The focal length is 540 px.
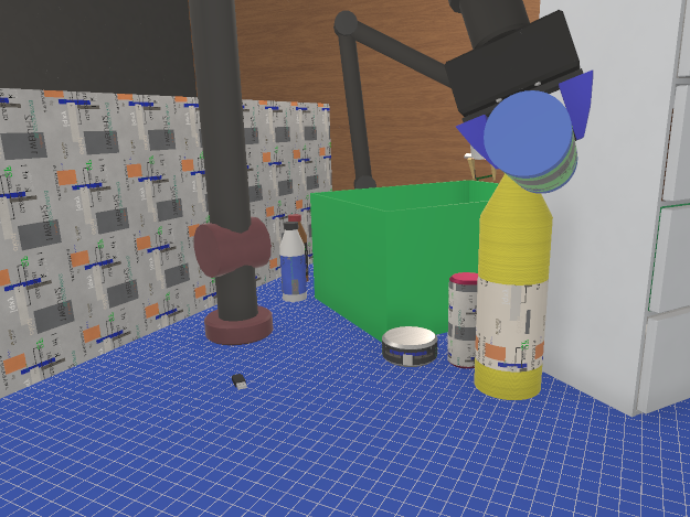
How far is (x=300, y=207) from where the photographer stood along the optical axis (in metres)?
1.721

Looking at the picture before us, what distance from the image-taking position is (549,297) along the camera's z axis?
74.4 centimetres

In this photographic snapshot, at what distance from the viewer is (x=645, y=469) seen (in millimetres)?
548

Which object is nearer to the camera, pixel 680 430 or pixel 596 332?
pixel 680 430

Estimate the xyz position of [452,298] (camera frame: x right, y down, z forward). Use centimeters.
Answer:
(15.3, 5.7, 77.6)

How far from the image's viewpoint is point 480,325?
27.70 inches

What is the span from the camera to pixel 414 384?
0.747 metres

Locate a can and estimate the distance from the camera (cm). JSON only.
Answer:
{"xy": [462, 320], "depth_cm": 77.0}

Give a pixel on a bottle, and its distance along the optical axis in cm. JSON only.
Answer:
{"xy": [293, 264], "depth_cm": 110.2}

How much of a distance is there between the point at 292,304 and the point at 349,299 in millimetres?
164

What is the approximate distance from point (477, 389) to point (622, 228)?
0.274 meters

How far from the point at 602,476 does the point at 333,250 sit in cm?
60.7

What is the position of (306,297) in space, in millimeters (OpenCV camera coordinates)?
(-81, 81, 1139)

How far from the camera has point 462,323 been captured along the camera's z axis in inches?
30.36

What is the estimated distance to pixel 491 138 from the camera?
0.405 m

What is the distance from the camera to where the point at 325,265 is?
1070 mm

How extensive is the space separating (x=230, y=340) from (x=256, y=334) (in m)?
0.044
